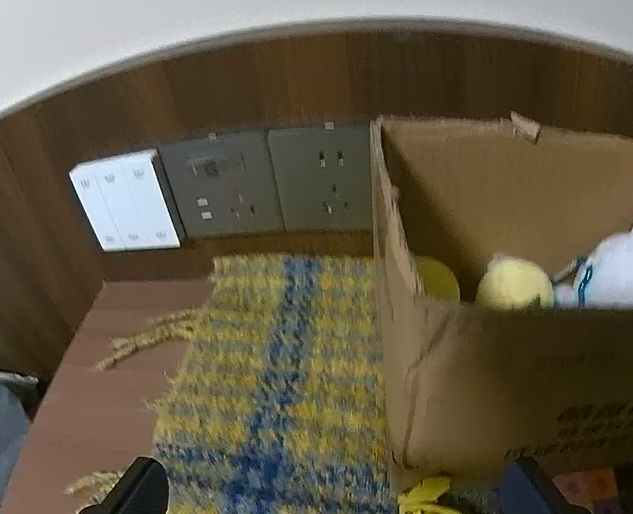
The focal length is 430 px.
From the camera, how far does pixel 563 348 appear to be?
0.115m

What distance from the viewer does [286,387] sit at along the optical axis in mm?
265

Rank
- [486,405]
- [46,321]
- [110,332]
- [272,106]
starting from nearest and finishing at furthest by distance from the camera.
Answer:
[486,405] → [272,106] → [110,332] → [46,321]

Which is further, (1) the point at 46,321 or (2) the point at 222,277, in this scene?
(1) the point at 46,321

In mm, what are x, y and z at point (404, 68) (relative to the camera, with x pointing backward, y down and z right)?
(-245, -121, 53)

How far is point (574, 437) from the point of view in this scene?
0.153 m

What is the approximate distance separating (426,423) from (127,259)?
0.326 meters

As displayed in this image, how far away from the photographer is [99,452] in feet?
0.792

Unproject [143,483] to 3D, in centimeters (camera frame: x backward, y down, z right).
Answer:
(-8.5, 5.2, -4.2)

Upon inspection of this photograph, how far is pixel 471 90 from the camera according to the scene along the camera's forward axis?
244mm

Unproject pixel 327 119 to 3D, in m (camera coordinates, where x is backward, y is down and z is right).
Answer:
(-0.276, -0.093, 0.007)

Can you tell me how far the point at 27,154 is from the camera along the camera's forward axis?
0.314 metres

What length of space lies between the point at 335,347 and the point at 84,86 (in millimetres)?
277

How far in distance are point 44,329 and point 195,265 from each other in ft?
0.922

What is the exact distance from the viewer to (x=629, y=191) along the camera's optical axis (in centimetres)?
22.5

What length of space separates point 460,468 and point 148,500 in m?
0.152

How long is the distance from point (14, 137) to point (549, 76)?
420mm

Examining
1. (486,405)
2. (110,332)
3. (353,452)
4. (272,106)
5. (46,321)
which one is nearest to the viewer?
(486,405)

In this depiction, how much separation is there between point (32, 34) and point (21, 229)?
0.660 ft

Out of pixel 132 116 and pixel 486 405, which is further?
pixel 132 116

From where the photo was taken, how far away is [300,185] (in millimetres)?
306

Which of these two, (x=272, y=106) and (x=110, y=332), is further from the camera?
(x=110, y=332)

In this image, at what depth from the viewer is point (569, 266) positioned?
25.9 centimetres
